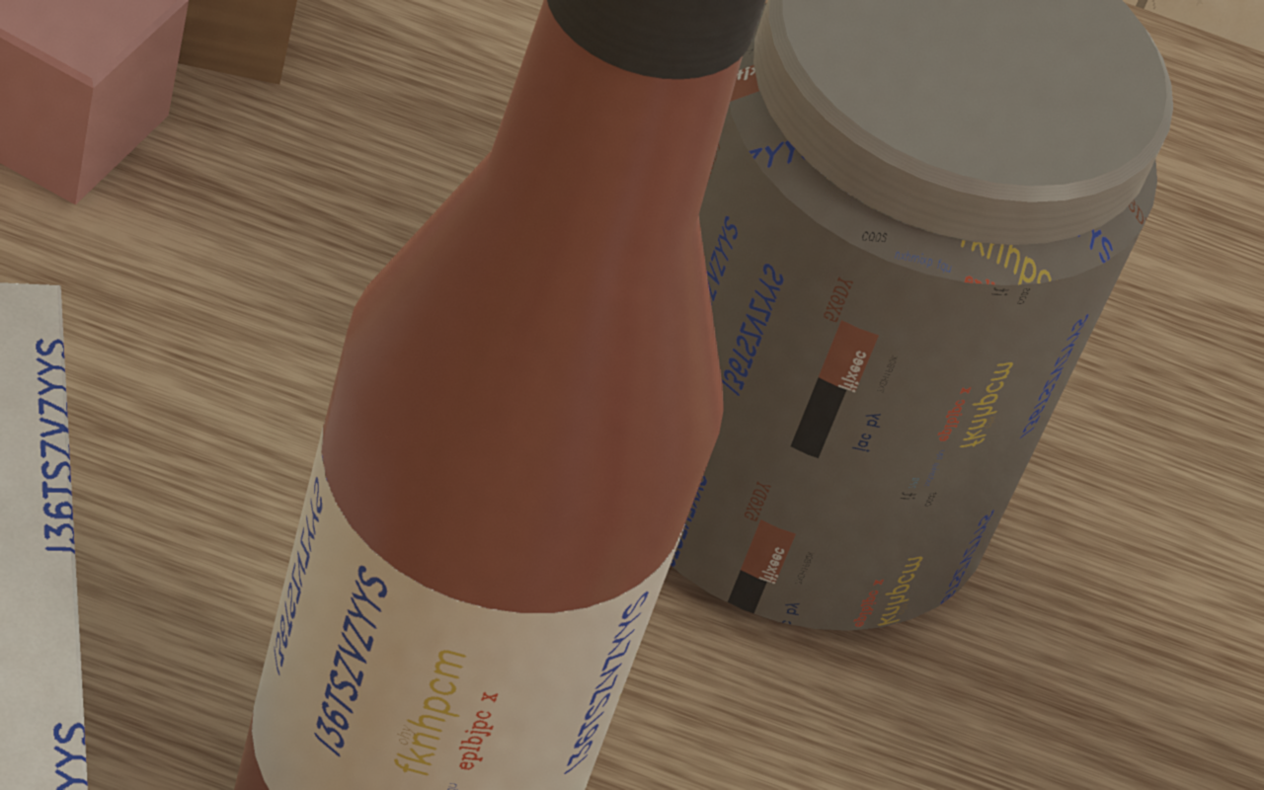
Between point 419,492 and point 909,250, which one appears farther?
point 909,250

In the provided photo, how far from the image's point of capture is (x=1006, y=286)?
0.59m

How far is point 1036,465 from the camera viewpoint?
2.361 feet

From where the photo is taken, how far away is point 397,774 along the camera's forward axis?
1.771ft

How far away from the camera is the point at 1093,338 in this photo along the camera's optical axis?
0.75 meters

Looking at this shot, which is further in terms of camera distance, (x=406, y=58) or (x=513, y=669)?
(x=406, y=58)

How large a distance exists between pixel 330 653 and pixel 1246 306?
1.030ft

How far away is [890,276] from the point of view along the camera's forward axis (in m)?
0.59

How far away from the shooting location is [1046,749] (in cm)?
66.6

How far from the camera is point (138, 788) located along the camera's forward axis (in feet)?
2.00

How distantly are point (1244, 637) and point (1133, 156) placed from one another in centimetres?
14.6

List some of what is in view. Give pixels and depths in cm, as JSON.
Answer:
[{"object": "jar", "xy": [907, 284], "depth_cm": 59.4}]

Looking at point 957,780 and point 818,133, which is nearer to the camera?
point 818,133

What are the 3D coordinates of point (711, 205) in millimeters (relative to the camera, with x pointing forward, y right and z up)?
(620, 15, 36)

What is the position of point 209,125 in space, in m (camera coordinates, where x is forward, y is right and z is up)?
(0.731, -0.094, 0.060)

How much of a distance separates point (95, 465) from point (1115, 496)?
222 mm

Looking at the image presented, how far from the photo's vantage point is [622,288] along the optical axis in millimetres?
475
